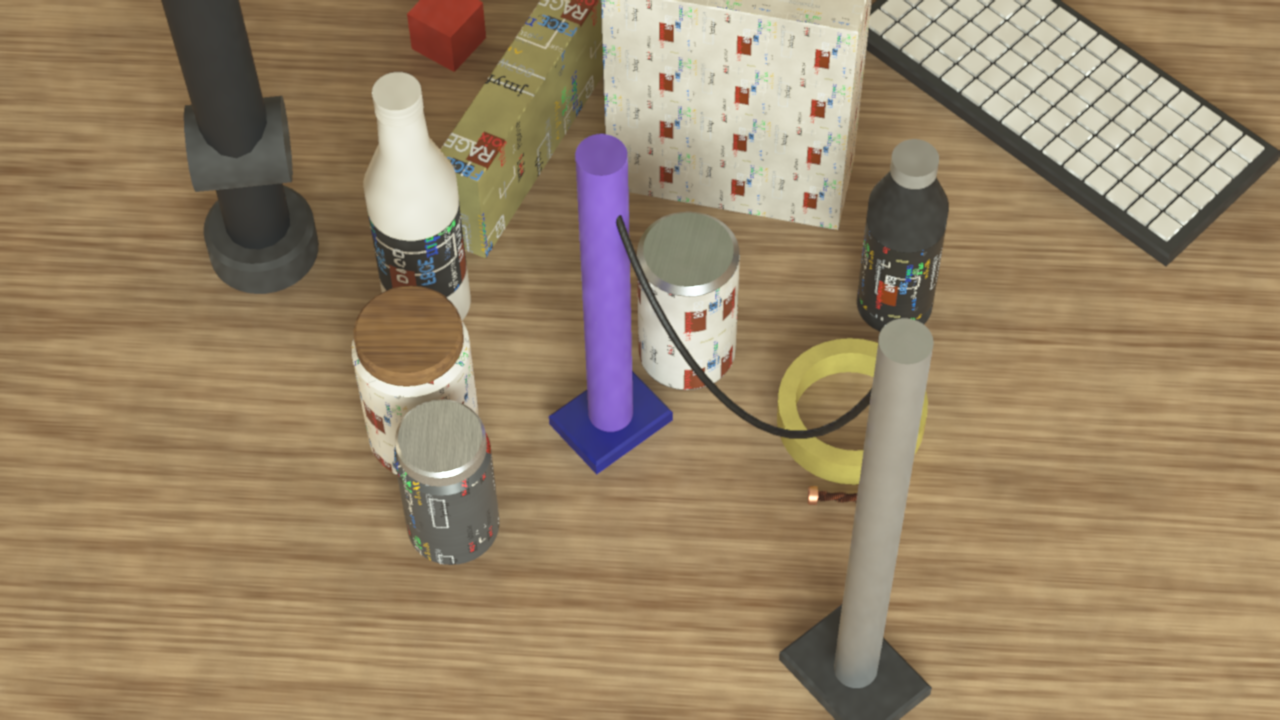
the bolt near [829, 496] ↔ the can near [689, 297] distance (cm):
16
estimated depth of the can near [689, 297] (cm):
156
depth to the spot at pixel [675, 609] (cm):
157
